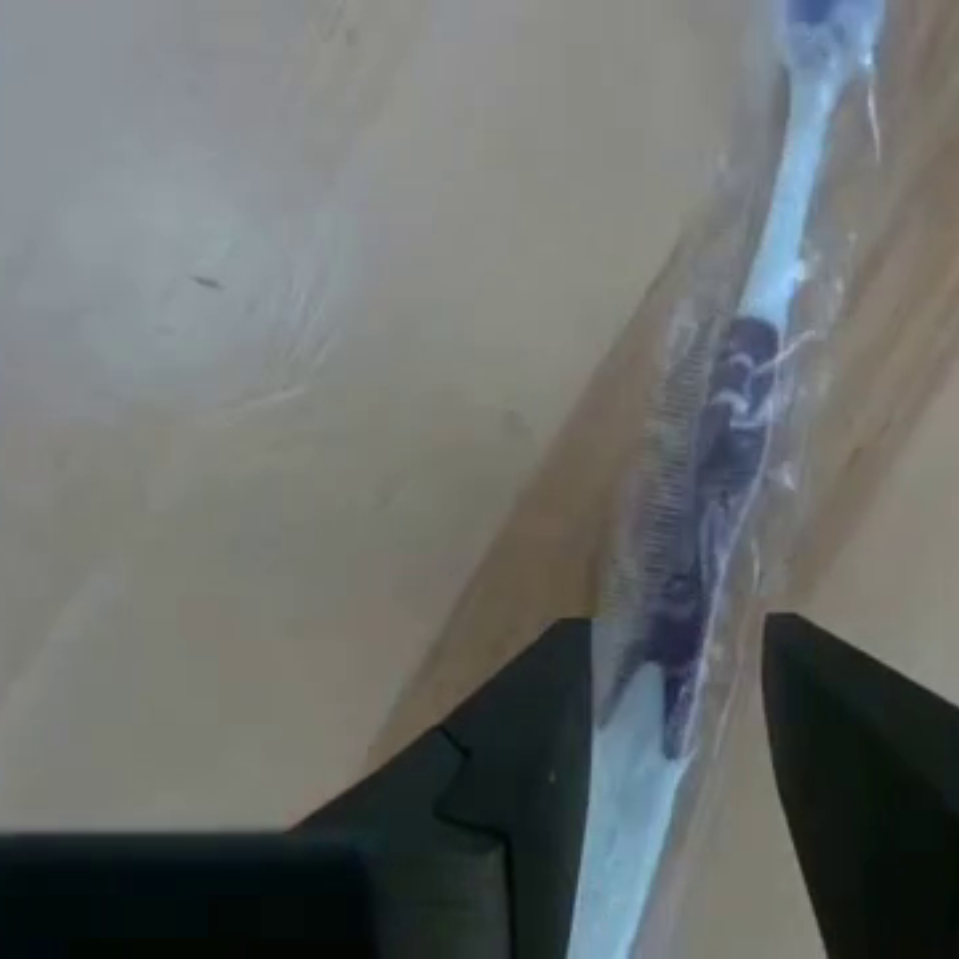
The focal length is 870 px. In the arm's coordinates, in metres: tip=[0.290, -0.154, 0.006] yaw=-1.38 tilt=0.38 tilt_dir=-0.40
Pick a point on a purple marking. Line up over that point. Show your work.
Purple marking: at (667, 627)
Where the gripper would land: (658, 618)
Error right in the image ≈ 0.002 m
Error up in the image ≈ -0.001 m
Image right, in the arm's axes = (cos(yaw), sin(yaw)) = (cos(-1.38), sin(-1.38)) = (0.190, -0.982)
Image up, in the arm's axes = (-sin(yaw), cos(yaw)) = (0.982, 0.190)
Move = error right * image right + error up * image up = 0.002 * (0.190, -0.982) + (-0.001) * (0.982, 0.190) = (-0.001, -0.002) m
New position = tip + move = (0.290, -0.154) + (-0.001, -0.002) = (0.289, -0.156) m
Length of the move = sqrt((-0.001)^2 + (-0.002)^2) = 0.002 m
Lined up already (within 0.02 m)? 0.002 < 0.02, so yes
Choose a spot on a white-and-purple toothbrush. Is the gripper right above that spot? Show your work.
White-and-purple toothbrush: at (715, 400)
Where the gripper would land: (658, 618)
Error right in the image ≈ 0.008 m
Error up in the image ≈ 0.031 m
Image right, in the arm's axes = (cos(yaw), sin(yaw)) = (cos(-1.38), sin(-1.38)) = (0.190, -0.982)
Image up, in the arm's axes = (-sin(yaw), cos(yaw)) = (0.982, 0.190)
Move = error right * image right + error up * image up = 0.008 * (0.190, -0.982) + 0.031 * (0.982, 0.190) = (0.032, -0.002) m
New position = tip + move = (0.290, -0.154) + (0.032, -0.002) = (0.322, -0.156) m
Length of the move = sqrt(0.032^2 + (-0.002)^2) = 0.032 m
Lined up (within 0.02 m)? 0.032 >= 0.02, so no
